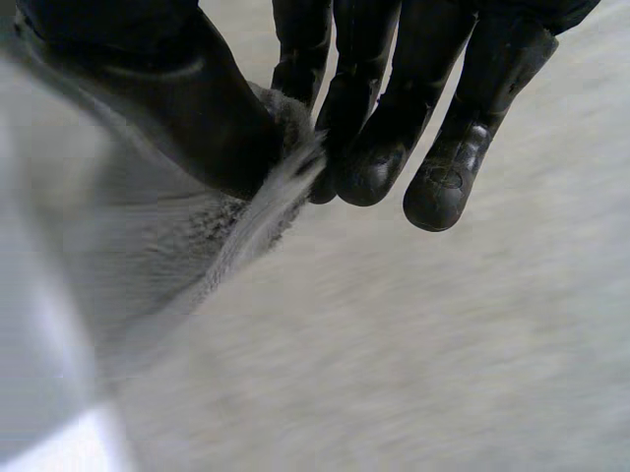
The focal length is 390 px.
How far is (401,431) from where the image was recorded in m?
0.529

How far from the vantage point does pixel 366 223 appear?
0.564 meters

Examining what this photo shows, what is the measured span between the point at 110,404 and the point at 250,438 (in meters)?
0.200

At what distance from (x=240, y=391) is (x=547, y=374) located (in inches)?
16.89

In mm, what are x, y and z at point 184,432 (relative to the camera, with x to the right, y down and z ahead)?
(-175, 275, 530)

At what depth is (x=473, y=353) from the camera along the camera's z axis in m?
0.541

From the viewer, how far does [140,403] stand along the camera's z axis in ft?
1.754

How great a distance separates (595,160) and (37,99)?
850mm

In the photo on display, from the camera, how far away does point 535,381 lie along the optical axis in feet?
1.758

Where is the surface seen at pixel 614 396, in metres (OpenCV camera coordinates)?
(0.421, 0.228, 0.533)

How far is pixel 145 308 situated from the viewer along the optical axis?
0.551 m

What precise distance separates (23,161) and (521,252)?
0.749 m

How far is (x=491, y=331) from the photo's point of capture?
54.4 cm

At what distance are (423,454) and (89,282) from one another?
20.79 inches

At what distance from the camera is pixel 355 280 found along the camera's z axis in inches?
21.81

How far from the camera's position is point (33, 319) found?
472 mm

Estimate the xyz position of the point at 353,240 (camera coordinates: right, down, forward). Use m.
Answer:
(0.061, 0.011, 0.561)

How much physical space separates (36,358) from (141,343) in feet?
0.411
